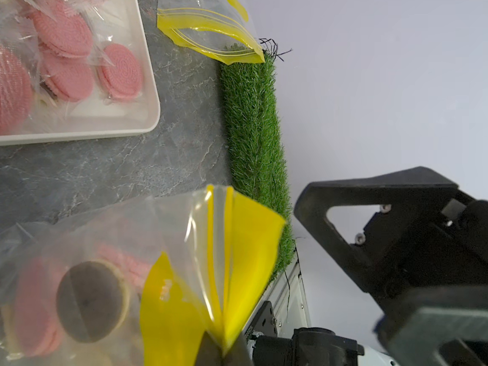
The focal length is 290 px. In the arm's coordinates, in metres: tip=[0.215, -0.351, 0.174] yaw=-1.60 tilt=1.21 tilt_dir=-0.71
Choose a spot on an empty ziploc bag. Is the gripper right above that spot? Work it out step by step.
Empty ziploc bag: at (201, 21)
Where the gripper would land: (215, 345)
Gap right in the image ≈ 0.124 m (as if seen from straight overhead; perspective puts the point's pixel left of the landing spot)
Gap up in the image ≈ 0.302 m
Image right, in the arm's axes = (cos(yaw), sin(yaw)) = (cos(-1.60), sin(-1.60)) = (-0.029, -1.000)
Image up, in the arm's axes = (-sin(yaw), cos(yaw)) = (1.000, -0.029)
Move = gap right × image right + gap up × image up = 0.124 × (-0.029, -1.000) + 0.302 × (1.000, -0.029) = (0.298, -0.133) m
Target = tip + move = (0.215, -0.351) + (0.298, -0.133) = (0.513, -0.484) m
Length of the move = √(0.298² + (-0.133)²) = 0.326 m
Lined up (within 0.02 m)? 0.326 ≥ 0.02, so no
